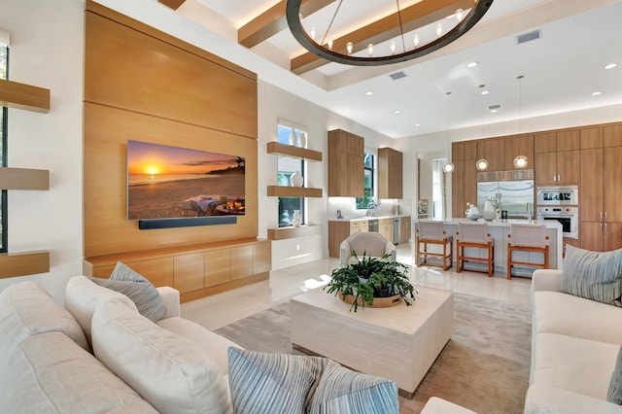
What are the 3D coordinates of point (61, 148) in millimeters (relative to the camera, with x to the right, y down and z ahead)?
(-2594, -612, 3029)

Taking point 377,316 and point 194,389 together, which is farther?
point 377,316

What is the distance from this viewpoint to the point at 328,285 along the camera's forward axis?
100 inches

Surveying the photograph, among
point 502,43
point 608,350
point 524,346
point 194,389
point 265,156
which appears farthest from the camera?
point 265,156

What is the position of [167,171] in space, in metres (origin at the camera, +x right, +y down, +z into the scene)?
(-1.88, -0.47, 3.82)

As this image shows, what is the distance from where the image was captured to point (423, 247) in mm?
6191

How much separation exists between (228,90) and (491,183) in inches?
262

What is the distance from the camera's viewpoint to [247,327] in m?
2.87

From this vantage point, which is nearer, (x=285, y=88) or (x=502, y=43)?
(x=502, y=43)

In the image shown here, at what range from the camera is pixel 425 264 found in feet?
18.8

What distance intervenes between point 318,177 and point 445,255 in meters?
2.99

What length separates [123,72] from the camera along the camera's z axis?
11.3ft

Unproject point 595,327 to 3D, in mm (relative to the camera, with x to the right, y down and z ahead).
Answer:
(1763, 751, 1806)

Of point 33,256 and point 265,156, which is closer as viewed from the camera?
point 33,256

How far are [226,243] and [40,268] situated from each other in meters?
2.05

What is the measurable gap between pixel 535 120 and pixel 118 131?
8.79 m

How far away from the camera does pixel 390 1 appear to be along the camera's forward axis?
3.42 meters

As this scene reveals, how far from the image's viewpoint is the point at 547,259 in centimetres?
460

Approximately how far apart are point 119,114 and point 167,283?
2073 mm

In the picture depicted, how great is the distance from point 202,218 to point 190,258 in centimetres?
74

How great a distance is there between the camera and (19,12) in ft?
9.26

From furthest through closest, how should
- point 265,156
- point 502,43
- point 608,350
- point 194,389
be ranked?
point 265,156
point 502,43
point 608,350
point 194,389

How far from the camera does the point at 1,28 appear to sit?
272cm
